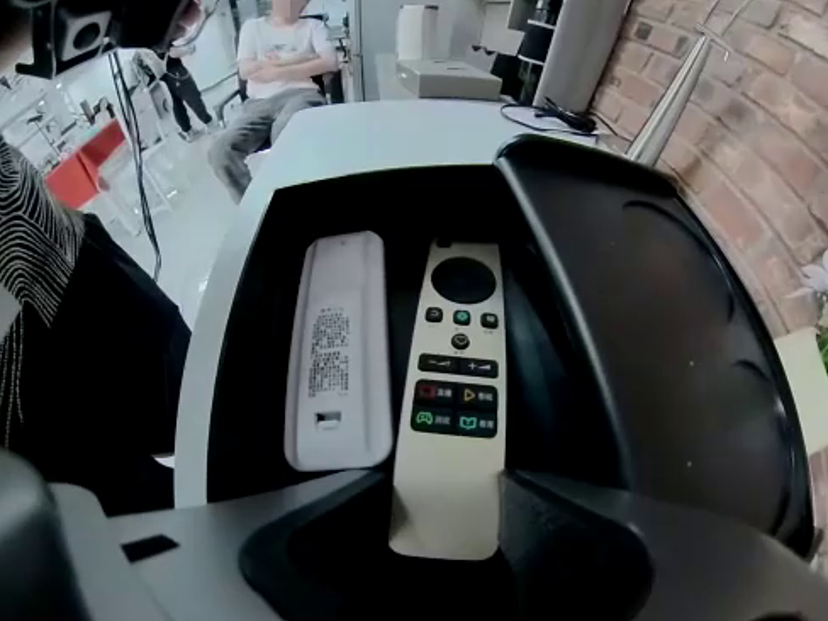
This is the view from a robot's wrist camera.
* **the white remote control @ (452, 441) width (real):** 4.3 cm
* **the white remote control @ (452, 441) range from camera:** 10.1 cm
